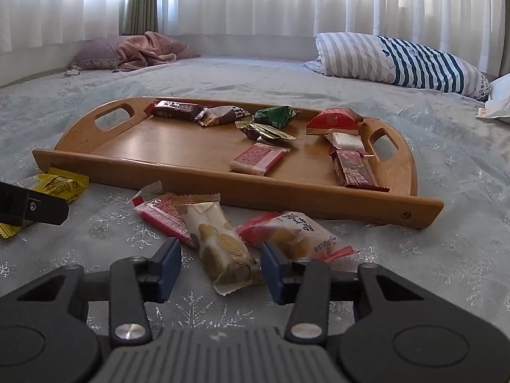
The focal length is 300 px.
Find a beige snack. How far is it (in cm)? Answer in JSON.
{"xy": [228, 262], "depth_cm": 13.5}
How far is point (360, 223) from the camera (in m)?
0.20
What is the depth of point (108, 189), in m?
0.25
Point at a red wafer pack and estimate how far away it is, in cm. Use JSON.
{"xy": [334, 119], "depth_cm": 33.9}
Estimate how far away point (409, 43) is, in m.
1.21
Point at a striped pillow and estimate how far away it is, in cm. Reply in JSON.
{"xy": [347, 55], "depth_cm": 109.7}
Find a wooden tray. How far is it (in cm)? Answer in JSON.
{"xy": [143, 150], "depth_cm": 32.2}
